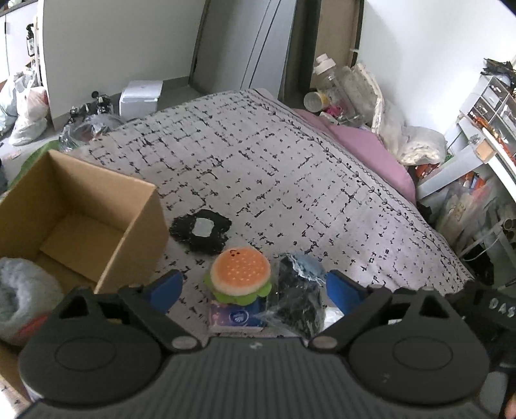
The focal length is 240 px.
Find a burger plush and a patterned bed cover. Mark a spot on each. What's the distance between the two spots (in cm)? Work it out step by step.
Burger plush: pixel (239, 277), depth ≈ 20.3 cm
Patterned bed cover: pixel (237, 154), depth ≈ 36.8 cm
Difference across the image ≈ 14.8 cm
Depth difference = 36.8 - 20.3 = 16.5 cm
Straight-line distance = √(difference across the image² + depth difference²) = √(14.8² + 16.5²) = 22.2 cm
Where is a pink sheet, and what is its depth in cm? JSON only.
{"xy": [361, 143], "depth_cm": 51.7}
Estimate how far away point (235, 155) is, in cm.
36.6
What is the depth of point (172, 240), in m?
0.264
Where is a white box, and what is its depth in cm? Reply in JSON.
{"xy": [138, 99], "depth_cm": 96.0}
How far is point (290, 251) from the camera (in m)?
0.290
